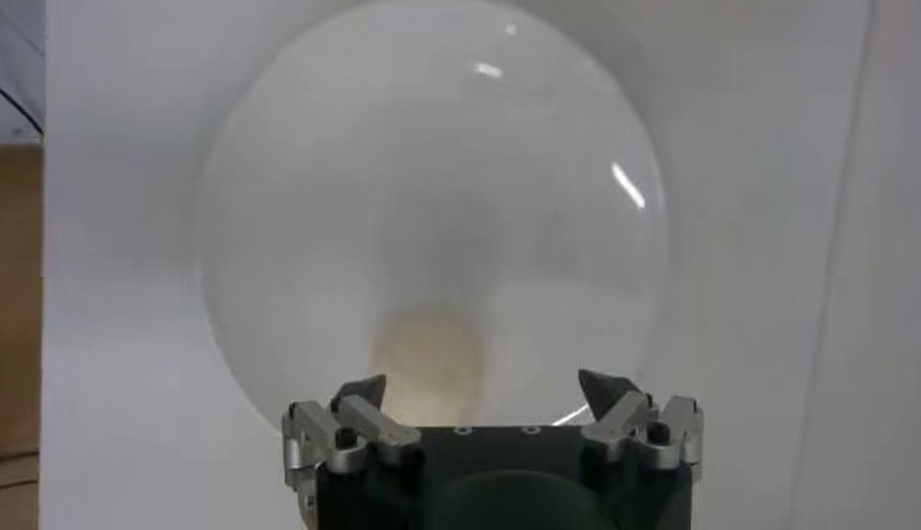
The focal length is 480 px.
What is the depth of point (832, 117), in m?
0.40
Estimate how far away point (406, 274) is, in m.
0.32
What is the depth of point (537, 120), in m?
0.33
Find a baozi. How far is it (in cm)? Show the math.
Position in the image: (428, 353)
Edge pixels: (373, 368), (482, 368)
Size in pixels = 482 − 373 = 109 px
True size ≈ 7.7 cm
Distance from the camera = focal length × true size / size in pixels = 480 × 7.7 / 109 = 33.9 cm
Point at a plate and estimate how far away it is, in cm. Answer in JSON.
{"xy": [432, 187], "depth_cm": 31.7}
